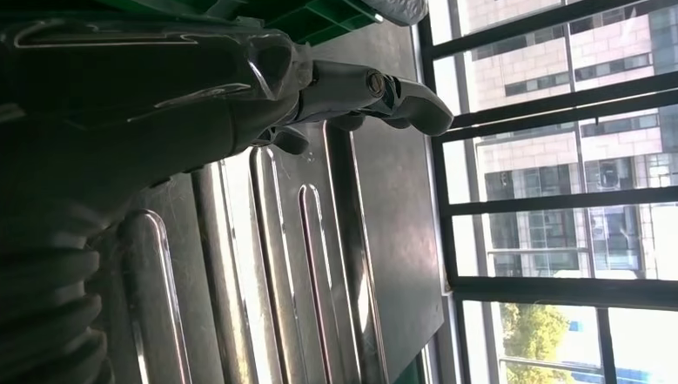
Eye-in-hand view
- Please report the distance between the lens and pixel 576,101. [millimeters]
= 2458
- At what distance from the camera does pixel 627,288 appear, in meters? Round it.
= 2.26
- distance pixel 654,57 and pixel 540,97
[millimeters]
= 626
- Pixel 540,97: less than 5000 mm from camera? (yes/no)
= yes
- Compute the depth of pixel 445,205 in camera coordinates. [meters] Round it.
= 2.93
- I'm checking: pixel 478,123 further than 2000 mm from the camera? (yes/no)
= yes
